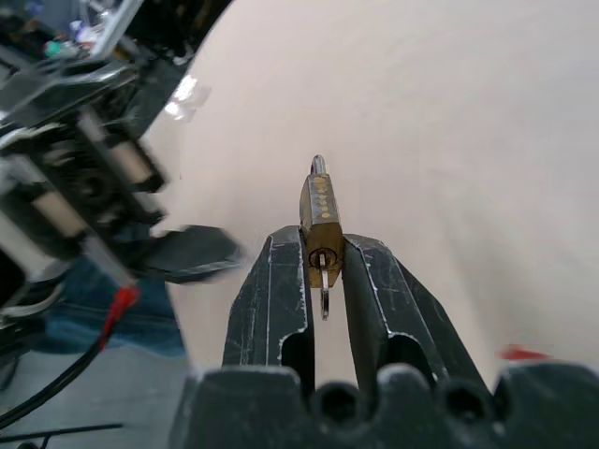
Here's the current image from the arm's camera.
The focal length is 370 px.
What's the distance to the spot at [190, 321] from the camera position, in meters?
approximately 0.292 meters
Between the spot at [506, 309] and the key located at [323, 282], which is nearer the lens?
the key located at [323, 282]
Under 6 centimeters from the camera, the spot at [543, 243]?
nope
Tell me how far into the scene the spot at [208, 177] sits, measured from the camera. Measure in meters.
approximately 0.366 meters
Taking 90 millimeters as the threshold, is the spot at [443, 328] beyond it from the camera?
nope
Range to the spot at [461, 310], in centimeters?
approximately 16.2 centimeters
